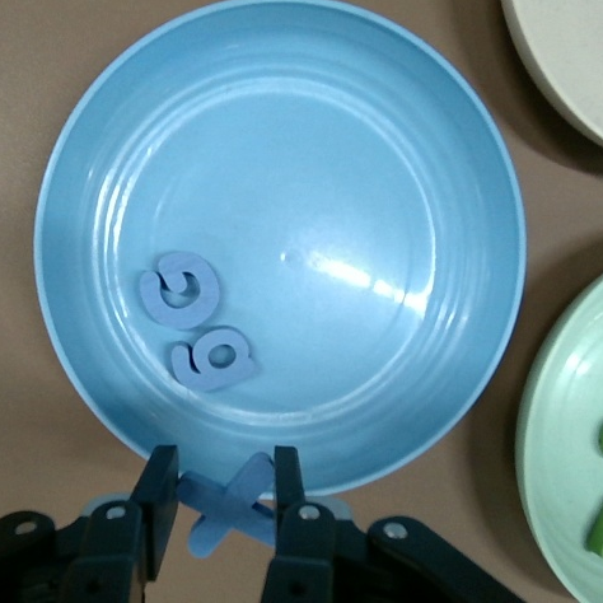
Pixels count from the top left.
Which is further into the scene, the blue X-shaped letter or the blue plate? The blue plate
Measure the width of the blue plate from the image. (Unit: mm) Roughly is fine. 197 mm
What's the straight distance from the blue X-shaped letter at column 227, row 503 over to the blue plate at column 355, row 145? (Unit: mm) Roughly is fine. 156 mm
